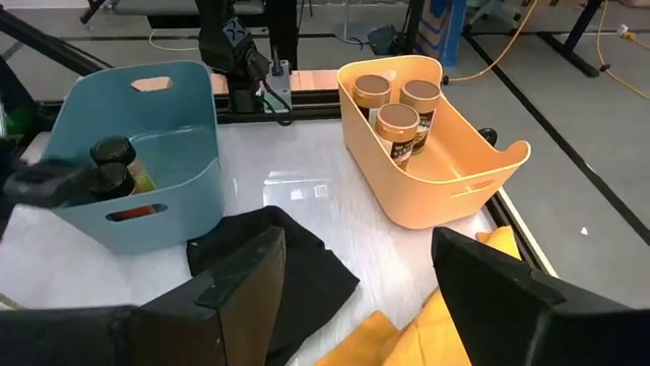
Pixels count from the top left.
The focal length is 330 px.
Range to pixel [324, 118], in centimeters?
62.4
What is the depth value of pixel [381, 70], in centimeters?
53.8
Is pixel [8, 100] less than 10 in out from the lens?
No
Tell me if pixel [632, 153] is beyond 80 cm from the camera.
Yes
